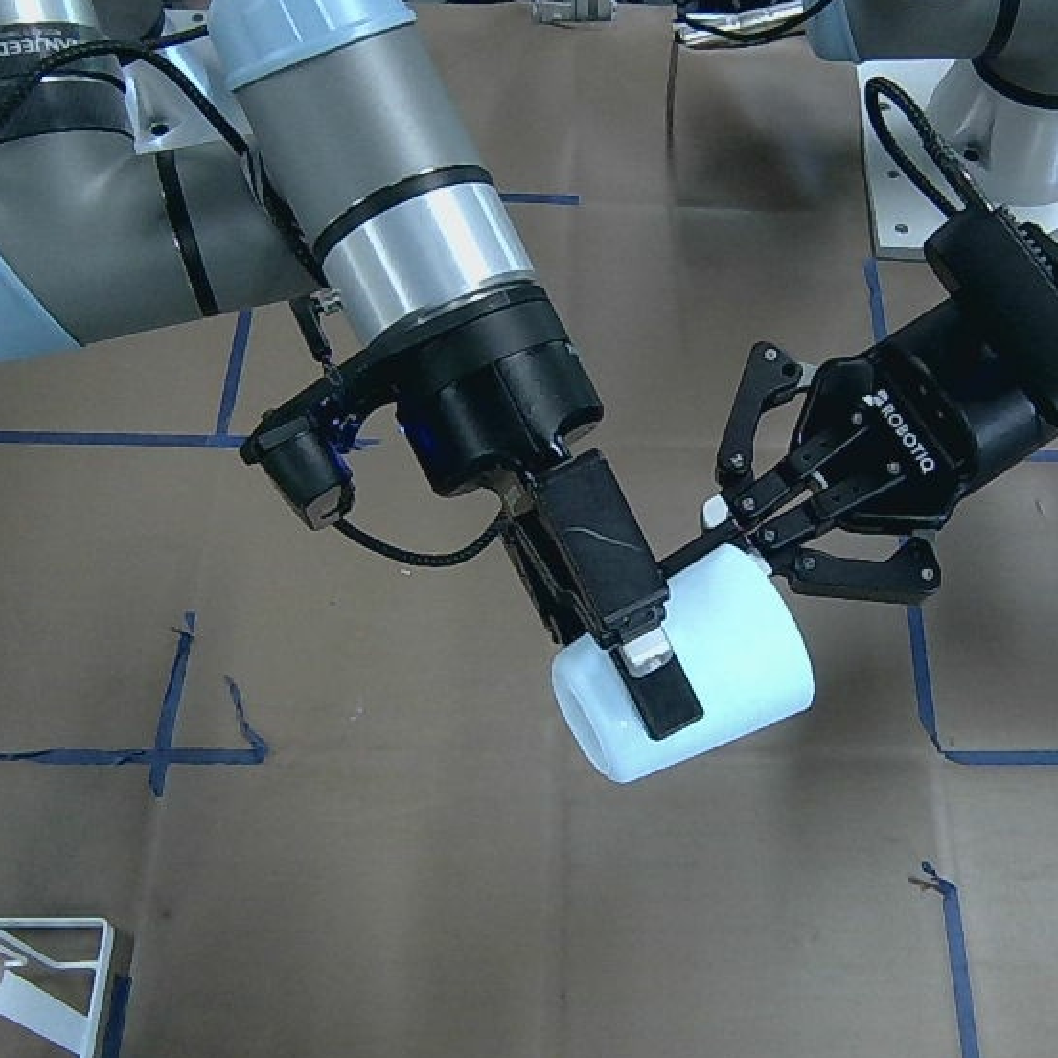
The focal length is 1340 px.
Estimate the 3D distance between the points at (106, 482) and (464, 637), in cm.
28.5
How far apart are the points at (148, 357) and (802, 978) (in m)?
0.644
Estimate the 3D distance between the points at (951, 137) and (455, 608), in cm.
56.5
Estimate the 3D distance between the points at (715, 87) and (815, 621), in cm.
50.5
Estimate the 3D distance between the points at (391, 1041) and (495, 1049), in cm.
6.0
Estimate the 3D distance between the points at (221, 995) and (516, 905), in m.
0.175
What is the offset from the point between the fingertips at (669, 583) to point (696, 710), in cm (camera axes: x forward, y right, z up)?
-5.2, 1.0, -4.6
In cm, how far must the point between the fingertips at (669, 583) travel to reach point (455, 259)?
15.4
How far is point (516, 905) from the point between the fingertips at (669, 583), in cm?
33.8
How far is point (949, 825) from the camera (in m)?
0.838
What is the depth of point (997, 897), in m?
0.821
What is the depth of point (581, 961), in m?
0.790
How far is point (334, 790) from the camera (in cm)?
83.6
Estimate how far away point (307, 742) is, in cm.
85.2
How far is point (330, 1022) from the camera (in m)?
0.768
